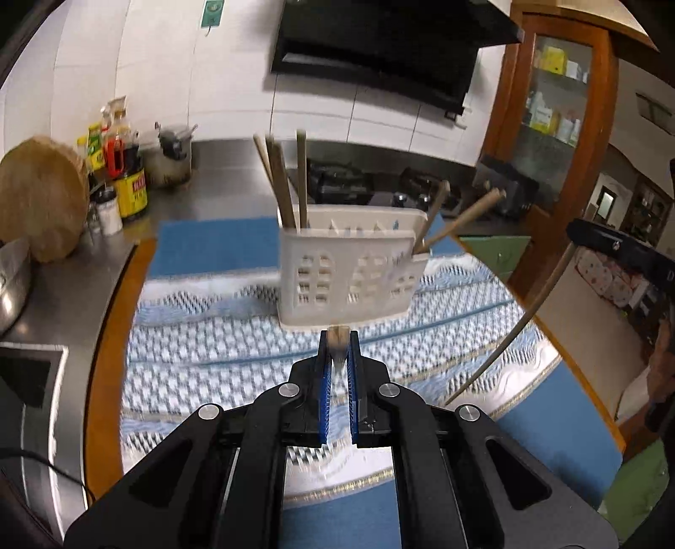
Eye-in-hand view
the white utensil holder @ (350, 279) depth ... 29.5 cm
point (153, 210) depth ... 55.6 cm
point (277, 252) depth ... 45.6 cm
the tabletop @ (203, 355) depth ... 26.6 cm
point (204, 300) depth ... 33.7 cm
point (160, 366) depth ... 23.6 cm
